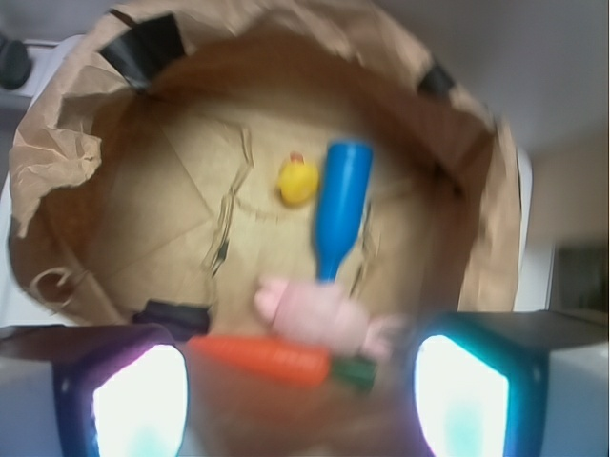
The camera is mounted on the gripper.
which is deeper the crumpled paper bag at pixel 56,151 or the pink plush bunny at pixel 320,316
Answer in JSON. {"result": "pink plush bunny"}
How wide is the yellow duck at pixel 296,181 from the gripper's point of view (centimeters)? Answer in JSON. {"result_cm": 3.0}
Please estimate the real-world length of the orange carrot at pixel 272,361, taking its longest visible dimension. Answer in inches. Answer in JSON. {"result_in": 3.6}
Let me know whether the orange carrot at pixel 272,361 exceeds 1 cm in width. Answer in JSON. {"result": true}
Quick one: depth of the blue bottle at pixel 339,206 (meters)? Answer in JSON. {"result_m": 0.212}
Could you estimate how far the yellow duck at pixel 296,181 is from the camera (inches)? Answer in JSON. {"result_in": 8.6}
